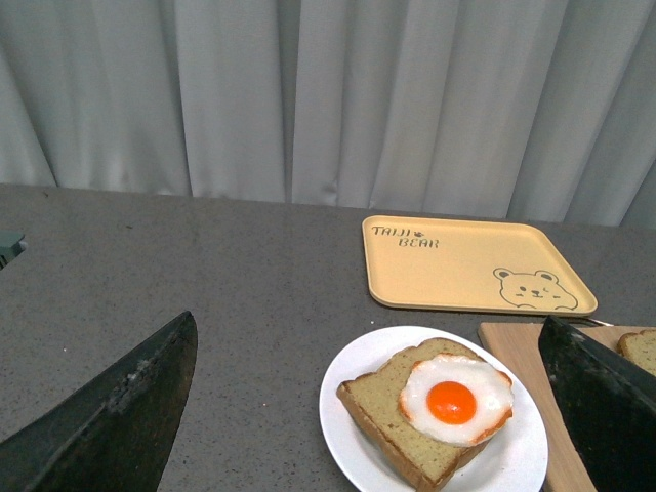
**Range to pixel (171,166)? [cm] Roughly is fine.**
74 cm.

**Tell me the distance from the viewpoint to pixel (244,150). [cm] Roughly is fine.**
71 cm.

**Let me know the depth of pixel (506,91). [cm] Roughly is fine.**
63 cm.

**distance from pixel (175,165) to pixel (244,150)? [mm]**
138 mm.

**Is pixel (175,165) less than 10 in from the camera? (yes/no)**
No.

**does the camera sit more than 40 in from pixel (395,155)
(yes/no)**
No.

